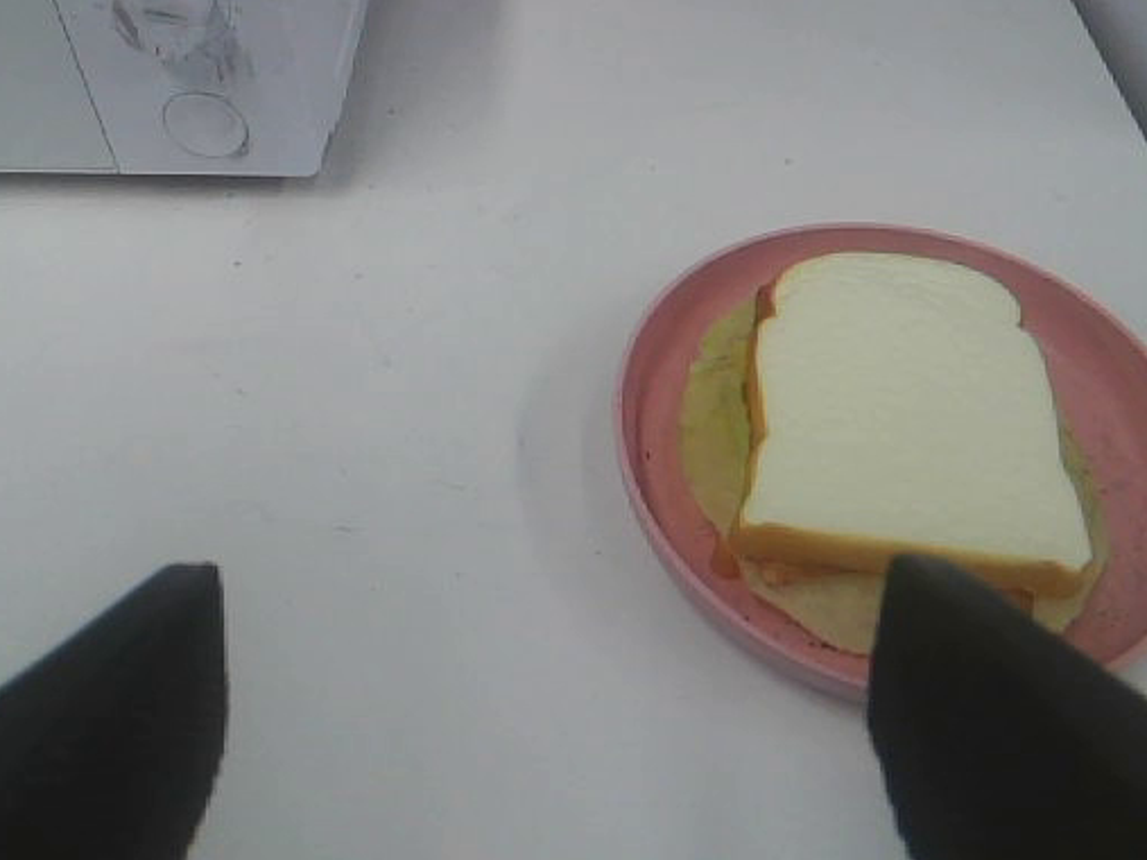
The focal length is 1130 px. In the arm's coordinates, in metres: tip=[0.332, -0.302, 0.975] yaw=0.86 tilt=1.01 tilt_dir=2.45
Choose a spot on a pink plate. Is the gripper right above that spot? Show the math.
Pink plate: at (1130, 419)
Where the gripper would land: below the image
Offset right in the image ≈ 0.218 m
Offset up in the image ≈ 0.185 m
Image right, in the arm's axes = (cos(yaw), sin(yaw)) = (cos(0.86), sin(0.86)) = (0.652, 0.758)
Image up, in the arm's axes = (-sin(yaw), cos(yaw)) = (-0.758, 0.652)
Move = offset right × image right + offset up × image up = 0.218 × (0.652, 0.758) + 0.185 × (-0.758, 0.652) = (0.002, 0.286) m
Goal = tip + move = (0.332, -0.302) + (0.002, 0.286) = (0.334, -0.016) m
Distance to move = √(0.002² + 0.286²) = 0.286 m
Lined up (within 0.02 m)? 0.286 ≥ 0.02, so no
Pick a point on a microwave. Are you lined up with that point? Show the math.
Microwave: at (44, 7)
Where the gripper would land: below the image
Offset right in the image ≈ -0.198 m
Offset up in the image ≈ 0.336 m
Image right, in the arm's axes = (cos(yaw), sin(yaw)) = (cos(0.86), sin(0.86)) = (0.652, 0.758)
Image up, in the arm's axes = (-sin(yaw), cos(yaw)) = (-0.758, 0.652)
Move = offset right × image right + offset up × image up = -0.198 × (0.652, 0.758) + 0.336 × (-0.758, 0.652) = (-0.384, 0.069) m
Goal = tip + move = (0.332, -0.302) + (-0.384, 0.069) = (-0.052, -0.233) m
Distance to move = √((-0.384)² + 0.069²) = 0.390 m
Lined up (within 0.02 m)? 0.390 ≥ 0.02, so no
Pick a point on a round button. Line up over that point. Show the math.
Round button: at (204, 125)
Where the gripper would land: below the image
Offset right in the image ≈ -0.147 m
Offset up in the image ≈ 0.330 m
Image right, in the arm's axes = (cos(yaw), sin(yaw)) = (cos(0.86), sin(0.86)) = (0.652, 0.758)
Image up, in the arm's axes = (-sin(yaw), cos(yaw)) = (-0.758, 0.652)
Move = offset right × image right + offset up × image up = -0.147 × (0.652, 0.758) + 0.330 × (-0.758, 0.652) = (-0.346, 0.104) m
Goal = tip + move = (0.332, -0.302) + (-0.346, 0.104) = (-0.014, -0.198) m
Distance to move = √((-0.346)² + 0.104²) = 0.361 m
Lined up already (within 0.02 m)? 0.361 ≥ 0.02, so no
